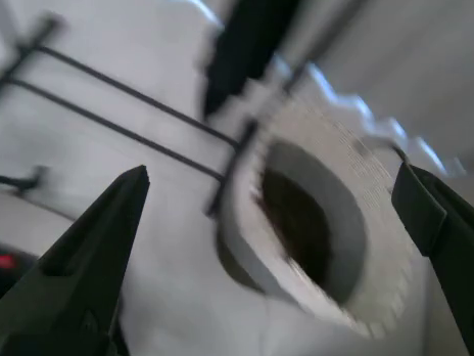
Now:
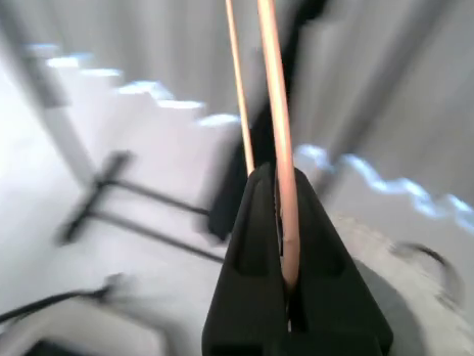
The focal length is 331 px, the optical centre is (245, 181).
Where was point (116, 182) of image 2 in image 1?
[46, 49]
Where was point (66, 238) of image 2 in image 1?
out of view
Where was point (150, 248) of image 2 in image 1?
[88, 129]
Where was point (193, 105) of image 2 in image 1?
out of view
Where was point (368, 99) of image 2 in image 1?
[338, 2]
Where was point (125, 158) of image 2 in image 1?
[57, 23]
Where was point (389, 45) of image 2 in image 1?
out of view
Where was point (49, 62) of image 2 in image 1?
out of view
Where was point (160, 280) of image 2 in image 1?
[100, 165]
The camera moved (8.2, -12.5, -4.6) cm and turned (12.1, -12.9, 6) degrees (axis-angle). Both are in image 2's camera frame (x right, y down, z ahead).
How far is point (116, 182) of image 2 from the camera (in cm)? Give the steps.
Match in image 1: (46, 49)
Lens distortion: small
With the camera's turn undone = (46, 49) rotated by (-12.1, 12.9, -6) degrees = (137, 148)
Parallax in y = 148 − 182 = -34 px
Pixels from centre = 148 − 181 = -33 px
Depth = (focal length × move down − pixels from centre × move ahead) / parallax = (331 × (-12.5) − (-33) × (-4.6)) / (-34) = (-4137.5 − 151.8) / (-34) = -4289.3 / (-34) = 126.2 cm
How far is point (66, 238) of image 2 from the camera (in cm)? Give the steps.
Match in image 1: out of view, so can't triangulate
Depth ≈ 109.8 cm
